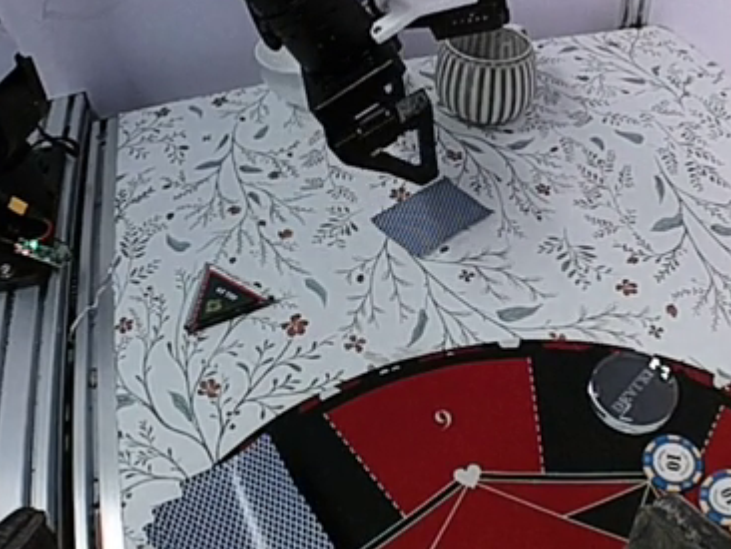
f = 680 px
The z-distance from the camera to pixel <538, 430> is 0.410 m.
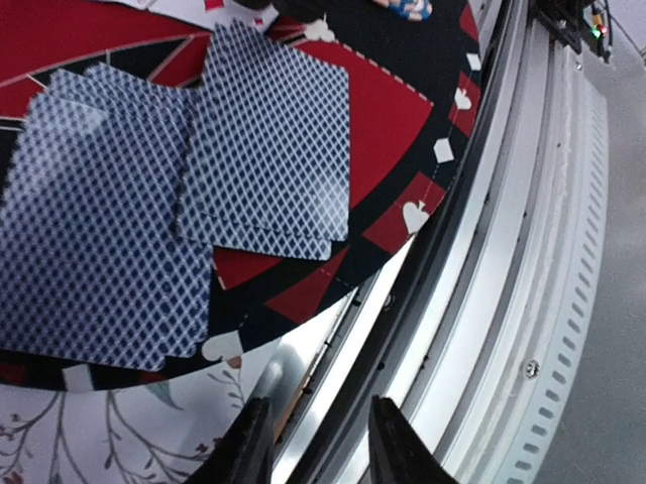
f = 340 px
The z-distance from the camera to pixel <137, 95> is 0.105 m.
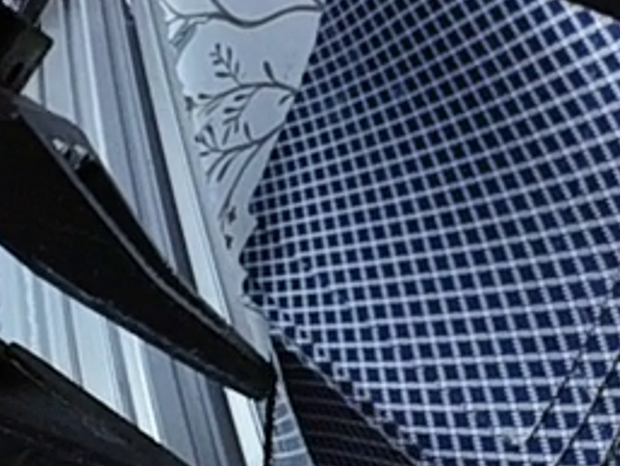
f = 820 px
The z-distance from the camera to pixel <360, 385> is 0.134 m.
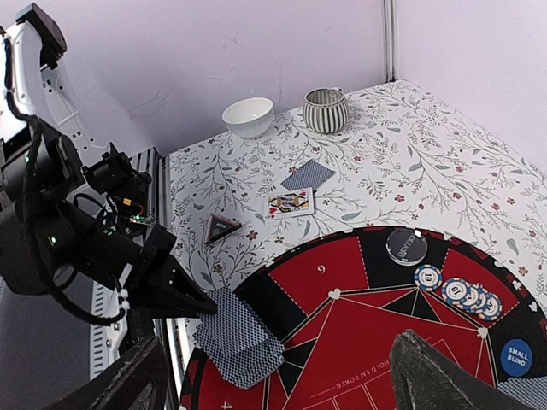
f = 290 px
The z-distance from the camera to pixel <473, 231> is 0.373 m.
